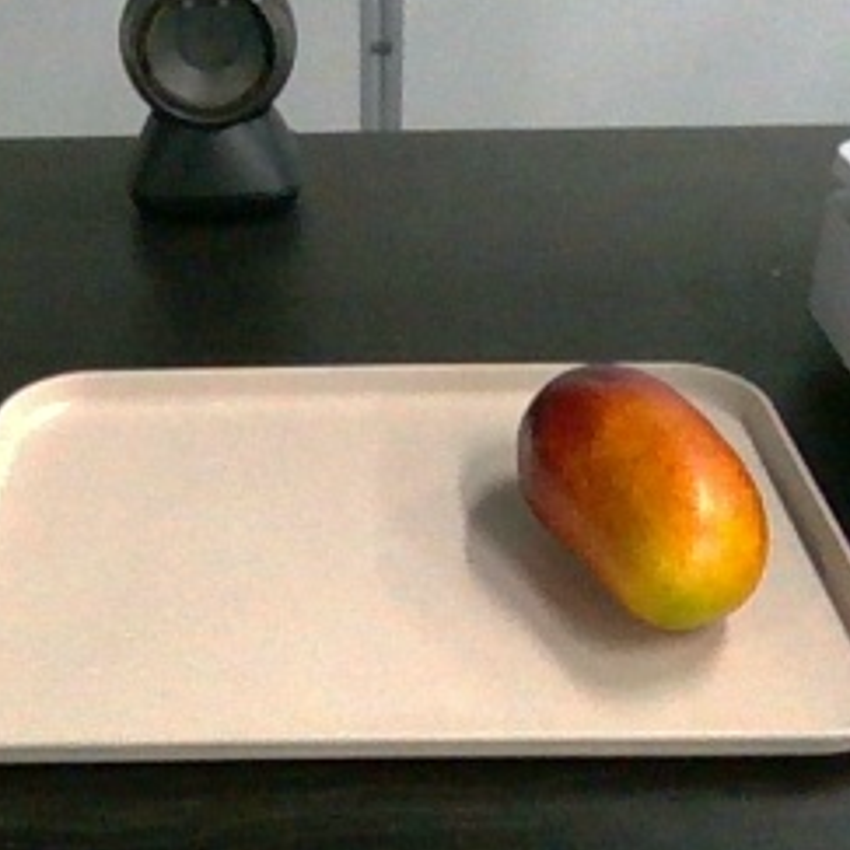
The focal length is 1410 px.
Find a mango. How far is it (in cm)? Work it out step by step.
Pixel: (631, 477)
Endpoints: (542, 388), (747, 593)
Size in pixels = √((747 - 542)² + (593 - 388)²) = 290 px
Actual size ≈ 9.8 cm
Distance = focal length · actual size / size in pixels = 1410 · 9.8 / 290 = 47.6 cm
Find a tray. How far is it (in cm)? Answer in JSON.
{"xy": [197, 564], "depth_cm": 48.9}
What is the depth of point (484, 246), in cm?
72.4
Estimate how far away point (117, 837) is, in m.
0.39
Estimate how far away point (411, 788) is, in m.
0.40
